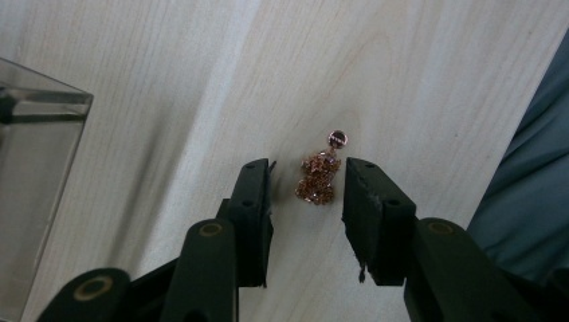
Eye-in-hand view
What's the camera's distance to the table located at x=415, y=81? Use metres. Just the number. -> 0.113
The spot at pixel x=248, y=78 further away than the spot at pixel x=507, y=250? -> No.
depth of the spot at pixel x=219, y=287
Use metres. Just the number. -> 0.053
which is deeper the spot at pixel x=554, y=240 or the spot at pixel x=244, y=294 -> spot at pixel x=554, y=240
